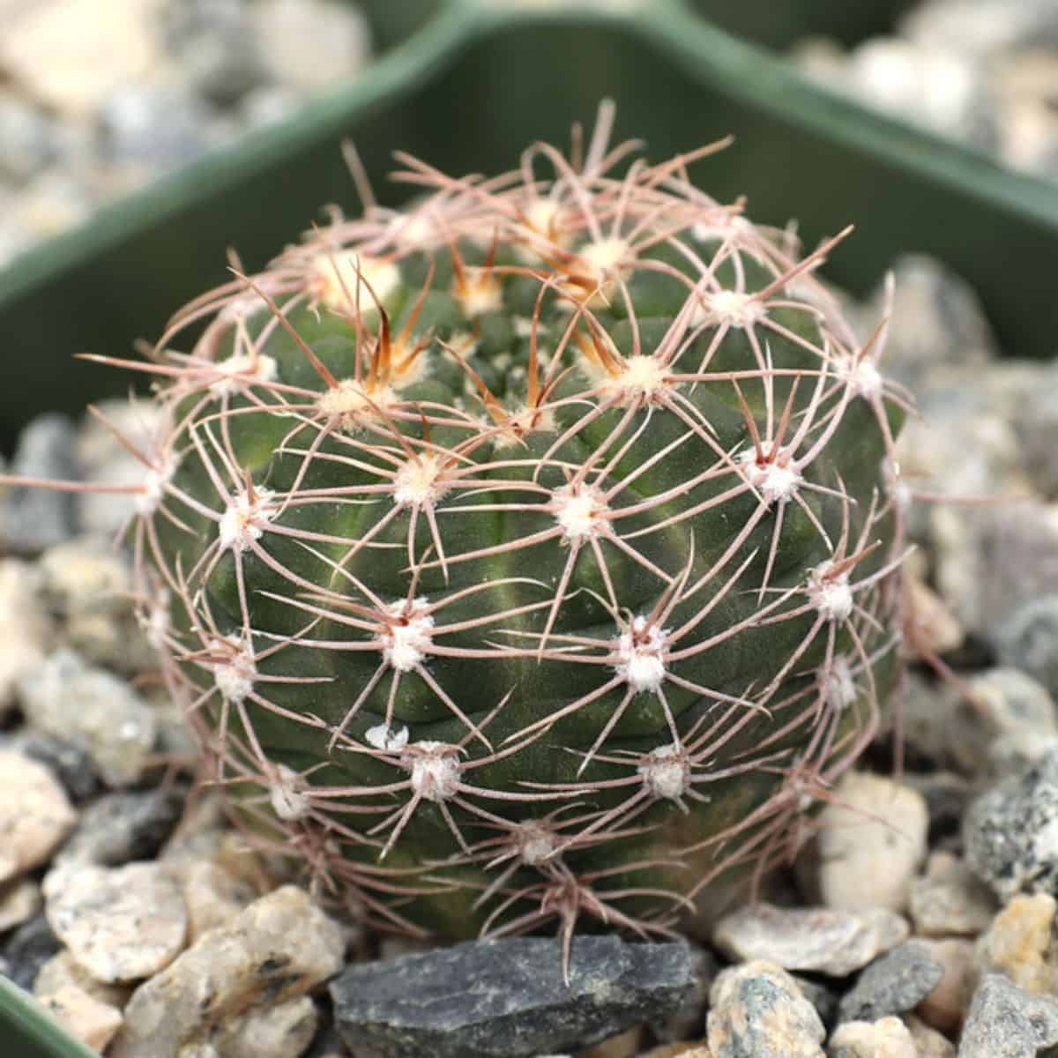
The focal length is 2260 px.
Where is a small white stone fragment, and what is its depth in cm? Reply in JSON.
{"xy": [117, 917], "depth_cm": 11.0}
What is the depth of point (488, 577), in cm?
9.6
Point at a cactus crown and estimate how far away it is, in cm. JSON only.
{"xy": [524, 544], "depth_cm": 9.5}
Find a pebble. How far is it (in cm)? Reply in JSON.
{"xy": [809, 935], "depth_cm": 10.8}
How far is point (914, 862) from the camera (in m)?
0.114
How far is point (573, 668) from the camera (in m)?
0.096
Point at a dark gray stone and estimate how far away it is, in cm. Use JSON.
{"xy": [125, 826], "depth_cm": 11.7}
